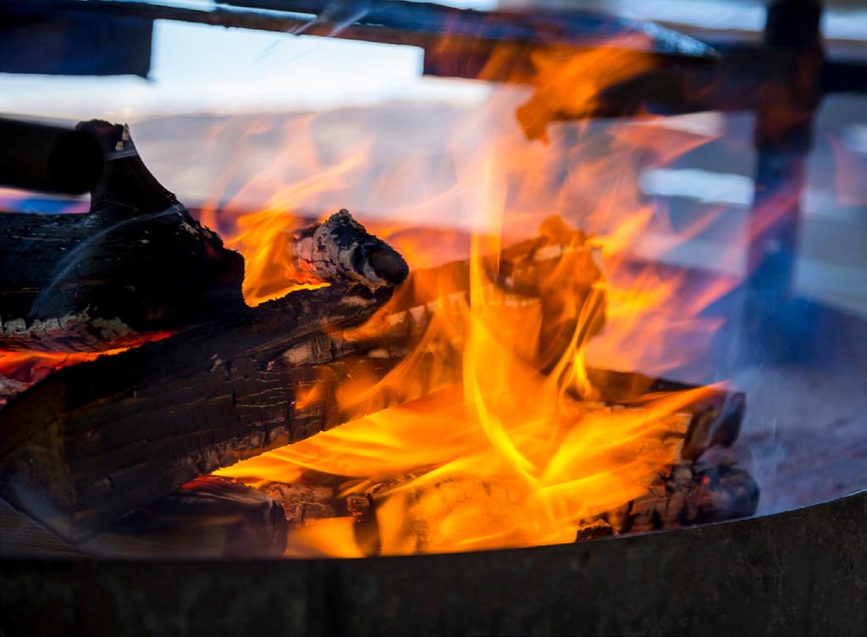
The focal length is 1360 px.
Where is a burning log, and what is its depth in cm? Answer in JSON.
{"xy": [505, 506], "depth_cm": 107.7}
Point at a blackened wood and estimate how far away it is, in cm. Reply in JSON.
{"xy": [200, 524], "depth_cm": 96.5}
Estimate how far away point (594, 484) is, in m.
1.109
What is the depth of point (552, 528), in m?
1.068
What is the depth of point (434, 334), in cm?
119.3
